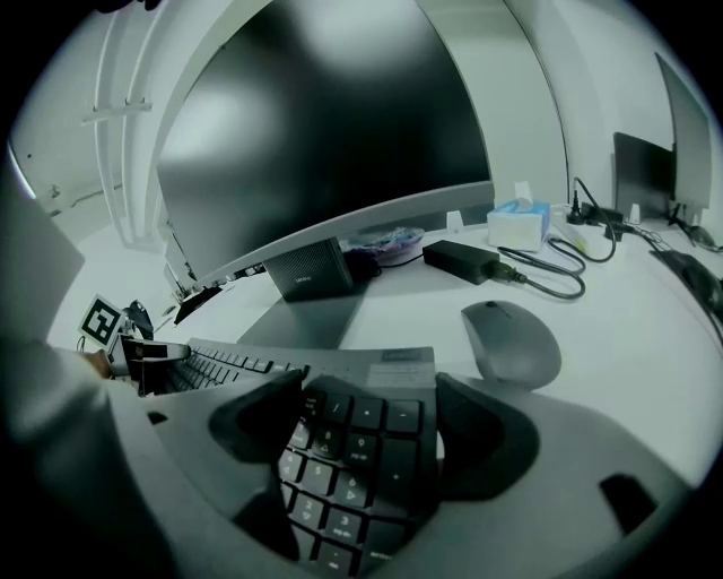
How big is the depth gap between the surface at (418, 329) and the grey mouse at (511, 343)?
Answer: 7.7 centimetres
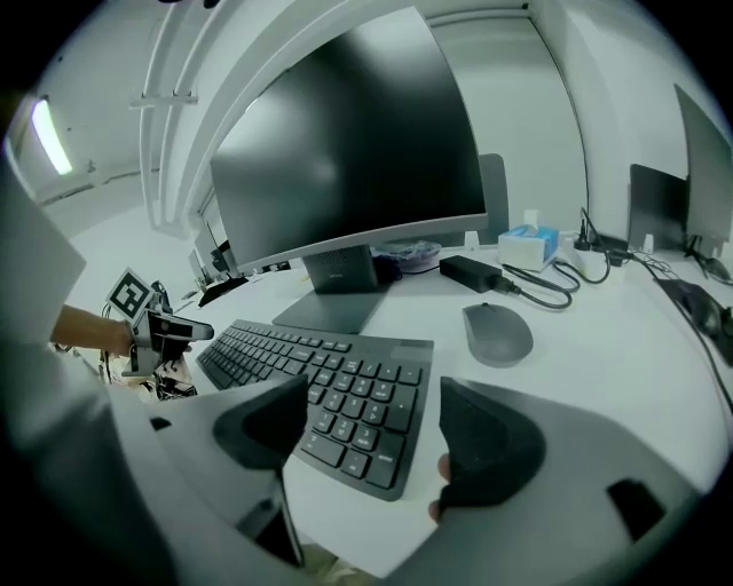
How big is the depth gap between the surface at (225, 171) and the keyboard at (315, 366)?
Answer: 10.4 centimetres
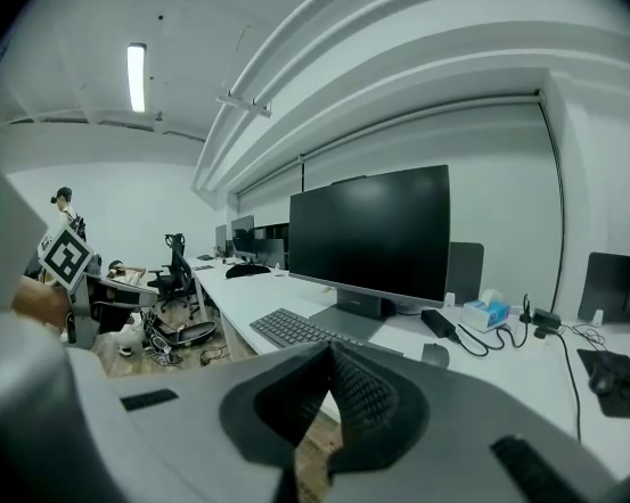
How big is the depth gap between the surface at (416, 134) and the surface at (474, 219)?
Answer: 16.8 centimetres
